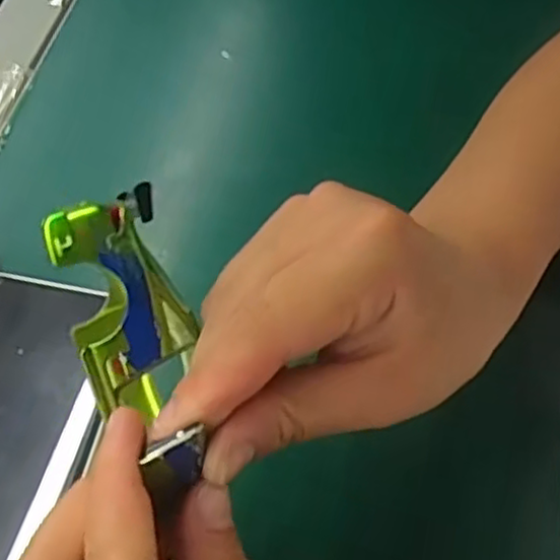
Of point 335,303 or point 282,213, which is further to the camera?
point 282,213

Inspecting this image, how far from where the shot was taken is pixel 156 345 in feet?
0.67

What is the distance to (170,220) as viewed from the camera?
1.143ft

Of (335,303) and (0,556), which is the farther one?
(0,556)

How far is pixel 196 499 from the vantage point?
0.19 metres

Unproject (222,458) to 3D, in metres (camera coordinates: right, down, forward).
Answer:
(-0.015, 0.045, 0.186)

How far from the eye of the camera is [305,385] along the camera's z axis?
0.638 ft

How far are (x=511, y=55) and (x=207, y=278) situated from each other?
463mm

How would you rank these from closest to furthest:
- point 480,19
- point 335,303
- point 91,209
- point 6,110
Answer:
point 335,303, point 91,209, point 6,110, point 480,19

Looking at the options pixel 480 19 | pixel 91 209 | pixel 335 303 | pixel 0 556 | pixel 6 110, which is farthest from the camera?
pixel 480 19

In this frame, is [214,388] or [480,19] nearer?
[214,388]

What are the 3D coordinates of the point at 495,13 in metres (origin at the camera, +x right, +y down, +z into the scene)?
(0.195, -0.241, 0.623)

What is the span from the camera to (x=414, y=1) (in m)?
0.63

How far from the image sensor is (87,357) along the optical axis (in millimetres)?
198

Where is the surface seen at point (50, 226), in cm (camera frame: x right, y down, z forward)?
(-6.2, -1.5, 19.4)

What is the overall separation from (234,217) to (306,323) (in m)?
0.19

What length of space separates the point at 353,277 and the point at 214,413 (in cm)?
4.9

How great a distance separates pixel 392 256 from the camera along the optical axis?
0.18 metres

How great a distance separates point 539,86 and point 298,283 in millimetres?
168

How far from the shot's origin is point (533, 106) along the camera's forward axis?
28.3 cm

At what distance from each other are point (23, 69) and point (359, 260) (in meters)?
0.30

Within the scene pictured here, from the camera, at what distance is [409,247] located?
18.5 cm
